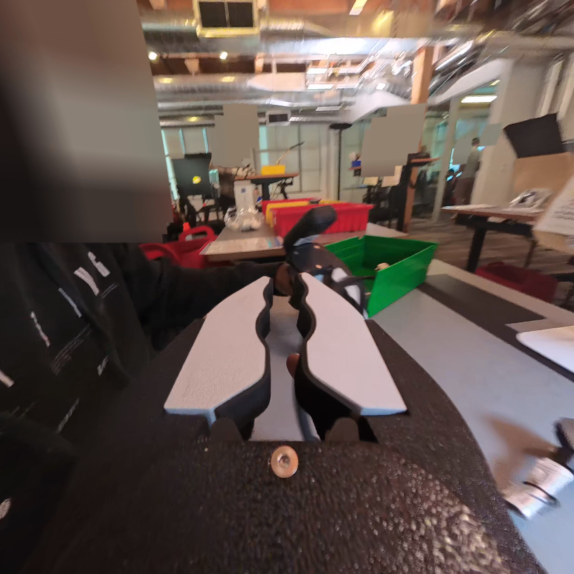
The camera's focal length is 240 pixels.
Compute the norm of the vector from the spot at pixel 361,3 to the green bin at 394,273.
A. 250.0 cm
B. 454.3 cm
B
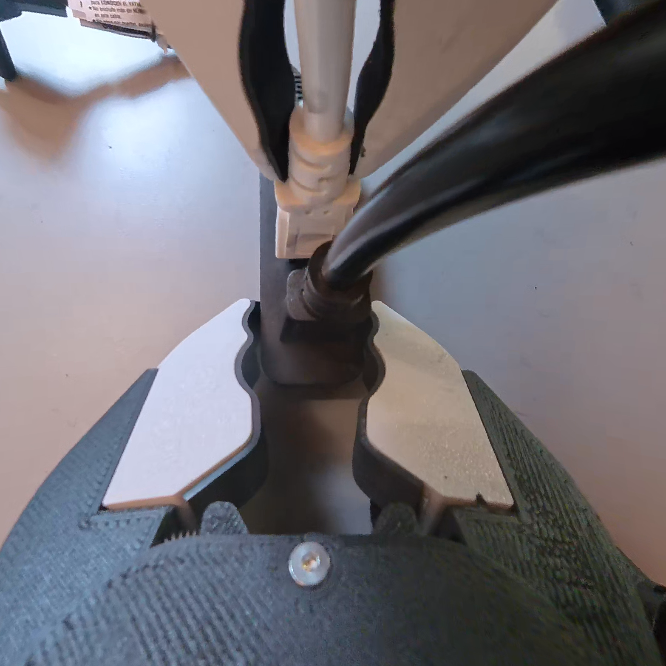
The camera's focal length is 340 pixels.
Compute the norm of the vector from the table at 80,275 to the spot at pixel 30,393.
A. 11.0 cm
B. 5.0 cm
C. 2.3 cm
B
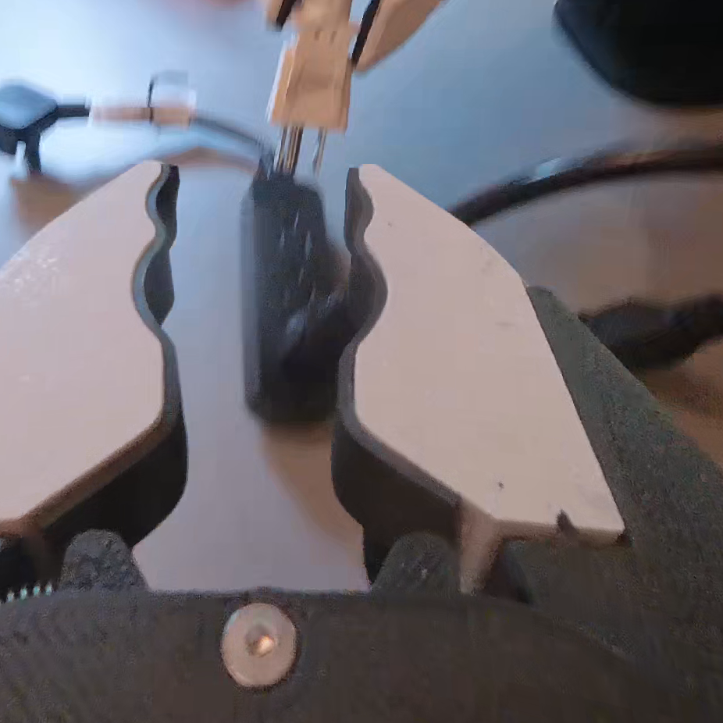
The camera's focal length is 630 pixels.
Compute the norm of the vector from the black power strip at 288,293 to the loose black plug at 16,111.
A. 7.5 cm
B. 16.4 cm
B
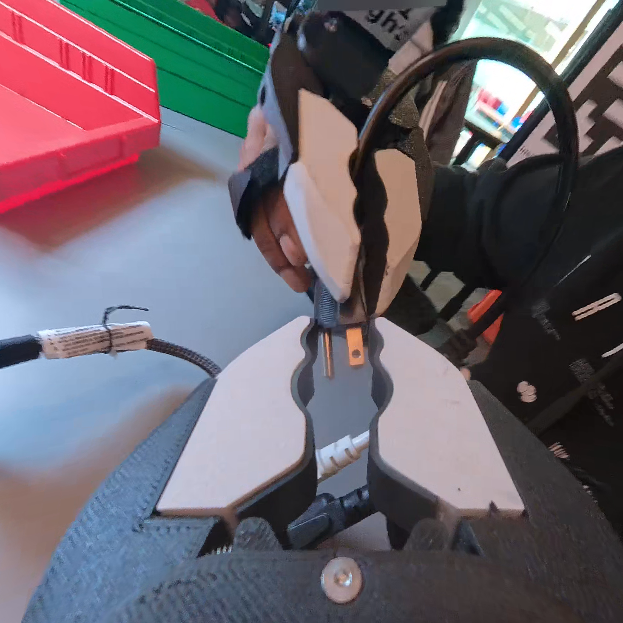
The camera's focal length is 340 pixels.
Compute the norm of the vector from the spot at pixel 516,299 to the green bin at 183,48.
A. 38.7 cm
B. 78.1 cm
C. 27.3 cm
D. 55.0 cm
D
